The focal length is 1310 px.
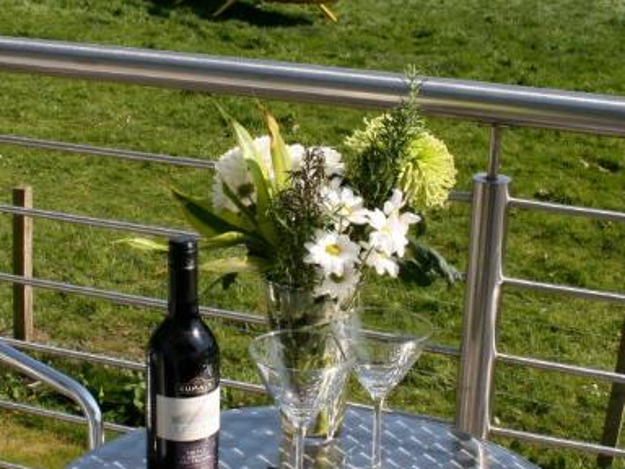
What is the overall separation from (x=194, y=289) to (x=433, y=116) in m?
0.85

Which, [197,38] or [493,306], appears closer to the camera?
[493,306]

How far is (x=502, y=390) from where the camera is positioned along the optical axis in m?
10.5

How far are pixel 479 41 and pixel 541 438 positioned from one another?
3051 cm

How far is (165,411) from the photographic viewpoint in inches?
63.8

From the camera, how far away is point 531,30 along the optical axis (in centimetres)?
3374

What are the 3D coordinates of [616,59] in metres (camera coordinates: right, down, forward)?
(7.21, -4.17, 31.38)

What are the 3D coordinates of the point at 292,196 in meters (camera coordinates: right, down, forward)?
(-0.03, -0.05, 1.60)

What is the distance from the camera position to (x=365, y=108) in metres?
2.34

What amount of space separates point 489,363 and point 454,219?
46.8ft

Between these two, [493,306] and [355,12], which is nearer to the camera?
[493,306]

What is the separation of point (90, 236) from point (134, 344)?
12.4ft

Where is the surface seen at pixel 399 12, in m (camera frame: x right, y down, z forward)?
(2.33, -5.96, 35.16)

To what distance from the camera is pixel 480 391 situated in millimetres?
2425

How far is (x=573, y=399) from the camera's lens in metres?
10.5

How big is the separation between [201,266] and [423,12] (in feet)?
113

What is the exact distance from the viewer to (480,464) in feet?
6.38

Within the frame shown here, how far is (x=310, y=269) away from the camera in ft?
5.33

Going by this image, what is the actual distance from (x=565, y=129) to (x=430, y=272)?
0.58 m

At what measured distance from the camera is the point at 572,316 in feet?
42.3
